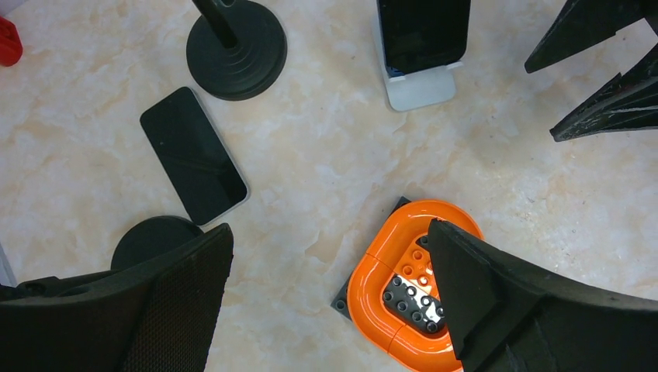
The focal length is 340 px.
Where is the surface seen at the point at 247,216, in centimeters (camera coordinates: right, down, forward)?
(-9.2, 3.2, 35.2)

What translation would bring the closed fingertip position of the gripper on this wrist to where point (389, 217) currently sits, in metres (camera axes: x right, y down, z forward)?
(0.051, 0.009, 0.157)

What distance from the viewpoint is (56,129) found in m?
0.394

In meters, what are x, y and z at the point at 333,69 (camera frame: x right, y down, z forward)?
(-0.001, -0.125, 0.358)

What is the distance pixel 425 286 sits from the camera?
29.0 cm

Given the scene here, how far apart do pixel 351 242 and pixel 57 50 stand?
0.426m

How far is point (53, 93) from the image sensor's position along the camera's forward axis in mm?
400

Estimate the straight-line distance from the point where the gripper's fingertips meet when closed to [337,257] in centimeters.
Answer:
19.3

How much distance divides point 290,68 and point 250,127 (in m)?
0.078

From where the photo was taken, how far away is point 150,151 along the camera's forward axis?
37.4 cm

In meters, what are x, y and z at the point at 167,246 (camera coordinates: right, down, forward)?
(-0.172, 0.062, 0.343)

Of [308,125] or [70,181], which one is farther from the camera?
[70,181]

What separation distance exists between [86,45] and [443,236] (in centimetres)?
47.6

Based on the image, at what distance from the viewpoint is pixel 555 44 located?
261 mm

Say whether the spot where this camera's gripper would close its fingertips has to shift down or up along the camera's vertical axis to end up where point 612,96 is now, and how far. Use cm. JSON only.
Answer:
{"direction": "up", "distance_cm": 7.6}

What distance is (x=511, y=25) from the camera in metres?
0.338

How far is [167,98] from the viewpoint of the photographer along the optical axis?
0.367 metres

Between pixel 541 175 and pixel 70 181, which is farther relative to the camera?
pixel 70 181

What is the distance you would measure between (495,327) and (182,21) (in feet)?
1.431

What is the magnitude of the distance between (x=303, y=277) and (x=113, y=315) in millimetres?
281

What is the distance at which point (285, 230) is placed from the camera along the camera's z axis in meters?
0.345

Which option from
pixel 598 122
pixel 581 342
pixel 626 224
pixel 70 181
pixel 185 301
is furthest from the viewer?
pixel 70 181

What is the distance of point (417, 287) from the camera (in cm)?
30.6

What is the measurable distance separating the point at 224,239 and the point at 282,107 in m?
0.250

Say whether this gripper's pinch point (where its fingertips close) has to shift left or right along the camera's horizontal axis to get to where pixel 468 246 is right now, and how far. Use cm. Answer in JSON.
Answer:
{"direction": "right", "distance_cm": 4.5}

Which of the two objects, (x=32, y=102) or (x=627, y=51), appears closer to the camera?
(x=627, y=51)

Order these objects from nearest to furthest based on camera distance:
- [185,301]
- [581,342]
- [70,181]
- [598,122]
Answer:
[581,342]
[185,301]
[598,122]
[70,181]
